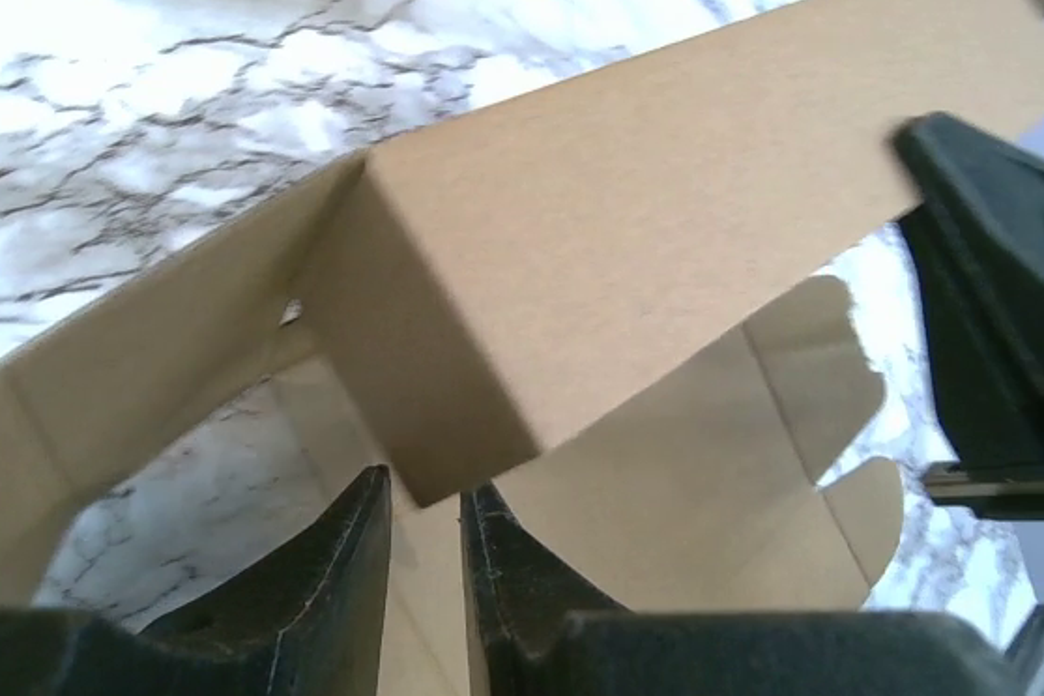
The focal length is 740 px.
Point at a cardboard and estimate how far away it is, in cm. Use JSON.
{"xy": [519, 266], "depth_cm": 11.2}
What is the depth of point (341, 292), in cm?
12.8
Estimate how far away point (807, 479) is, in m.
0.332
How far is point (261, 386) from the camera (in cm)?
18.7
